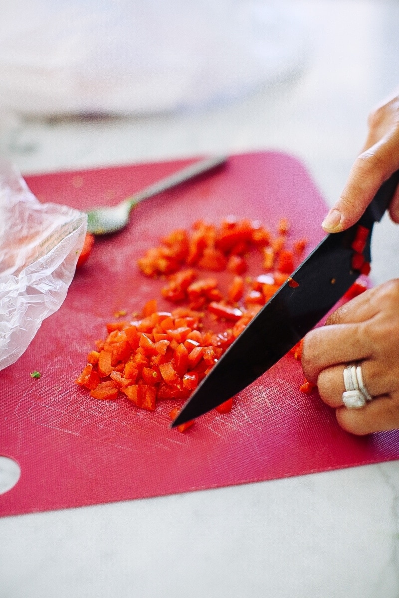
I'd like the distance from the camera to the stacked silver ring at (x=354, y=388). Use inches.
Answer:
15.6in
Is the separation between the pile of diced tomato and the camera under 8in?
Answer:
no
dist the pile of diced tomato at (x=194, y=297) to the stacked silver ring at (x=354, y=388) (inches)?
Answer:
4.8in
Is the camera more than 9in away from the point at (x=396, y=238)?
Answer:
yes
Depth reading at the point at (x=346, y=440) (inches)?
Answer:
16.1in
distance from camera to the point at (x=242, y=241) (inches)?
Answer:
20.6in
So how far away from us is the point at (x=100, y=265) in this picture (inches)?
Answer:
20.3in
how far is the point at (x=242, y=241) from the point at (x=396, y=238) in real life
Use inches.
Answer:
3.8in
